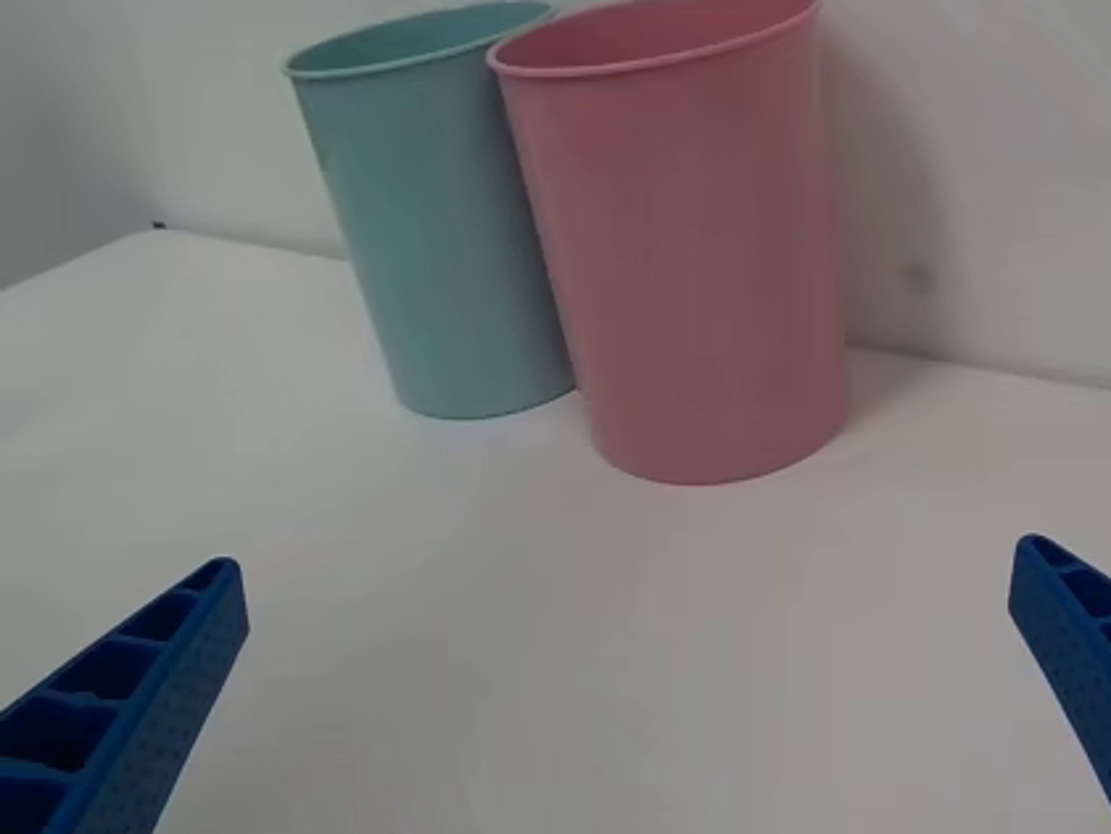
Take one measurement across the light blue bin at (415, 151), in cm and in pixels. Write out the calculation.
True size ≈ 26.4 cm
Edges: (414, 17), (480, 416)
Apparent size = √((480 - 414)² + (416 - 17)²) = 404 px
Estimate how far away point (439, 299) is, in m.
0.60
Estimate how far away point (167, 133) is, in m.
1.06
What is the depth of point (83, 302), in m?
0.96
